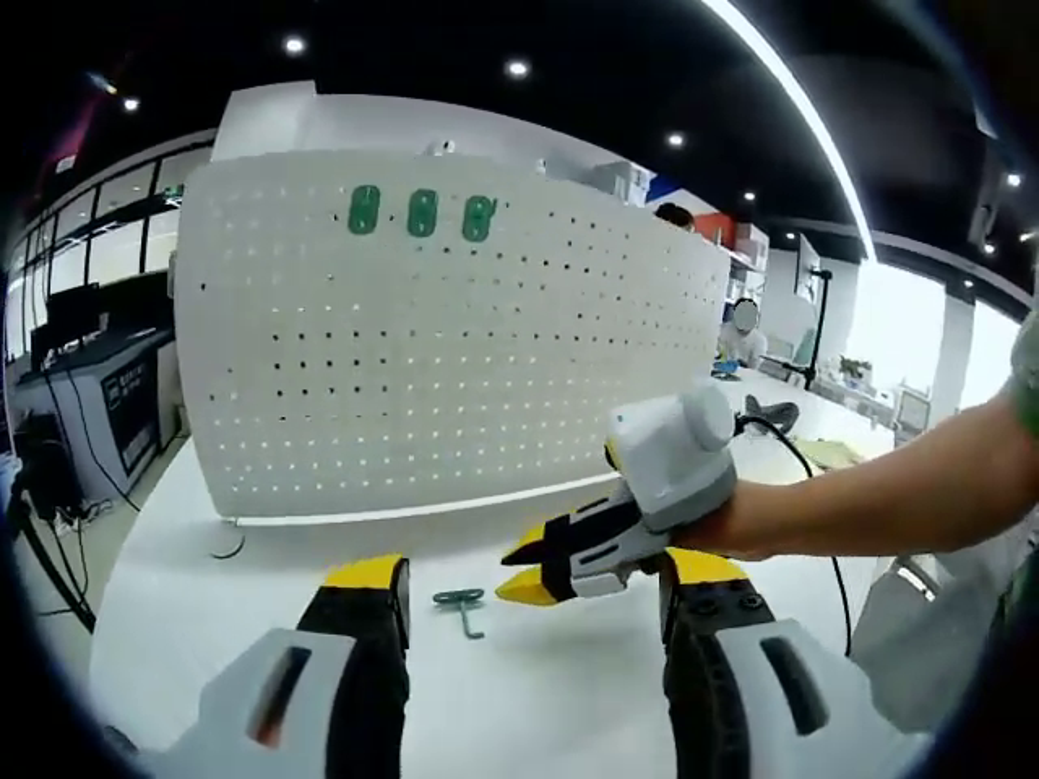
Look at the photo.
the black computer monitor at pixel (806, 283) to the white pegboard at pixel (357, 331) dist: 87.3 inches.
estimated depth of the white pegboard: 10.8 inches.
